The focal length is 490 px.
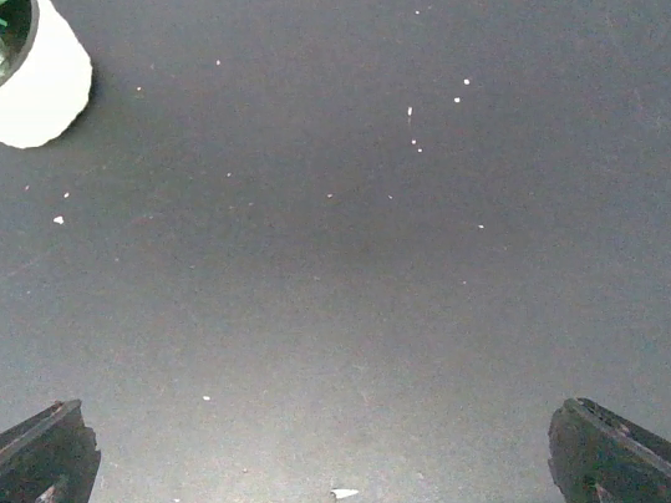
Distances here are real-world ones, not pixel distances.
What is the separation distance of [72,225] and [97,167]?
1.71 inches

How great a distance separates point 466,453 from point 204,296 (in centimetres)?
17.8

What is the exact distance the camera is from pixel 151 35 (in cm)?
34.4

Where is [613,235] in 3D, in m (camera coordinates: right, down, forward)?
(0.160, -0.009, 0.289)

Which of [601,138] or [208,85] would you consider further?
[208,85]

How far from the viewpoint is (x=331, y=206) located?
0.307m

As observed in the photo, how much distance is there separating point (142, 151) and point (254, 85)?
0.089 metres

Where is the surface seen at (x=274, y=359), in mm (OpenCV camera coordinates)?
(-37, 65, 291)

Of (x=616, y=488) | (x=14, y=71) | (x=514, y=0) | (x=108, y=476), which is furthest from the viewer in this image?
(x=514, y=0)

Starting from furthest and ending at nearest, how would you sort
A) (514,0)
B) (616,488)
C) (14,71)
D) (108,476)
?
(514,0)
(108,476)
(14,71)
(616,488)

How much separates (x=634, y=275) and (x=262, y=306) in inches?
8.50

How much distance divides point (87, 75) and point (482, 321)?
0.988 ft

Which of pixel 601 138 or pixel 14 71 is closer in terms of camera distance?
pixel 14 71

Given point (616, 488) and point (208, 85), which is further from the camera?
point (208, 85)

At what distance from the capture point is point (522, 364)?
0.279 m

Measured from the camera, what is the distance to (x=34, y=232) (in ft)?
1.052

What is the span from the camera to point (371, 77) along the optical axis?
322mm

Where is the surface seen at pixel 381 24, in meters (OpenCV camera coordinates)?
(0.031, -0.152, 0.329)

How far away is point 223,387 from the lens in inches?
11.40

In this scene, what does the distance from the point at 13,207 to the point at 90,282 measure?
83mm

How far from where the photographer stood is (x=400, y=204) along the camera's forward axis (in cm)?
30.3

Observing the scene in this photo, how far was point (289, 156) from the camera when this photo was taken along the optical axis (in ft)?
1.036

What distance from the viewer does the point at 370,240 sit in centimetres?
30.0
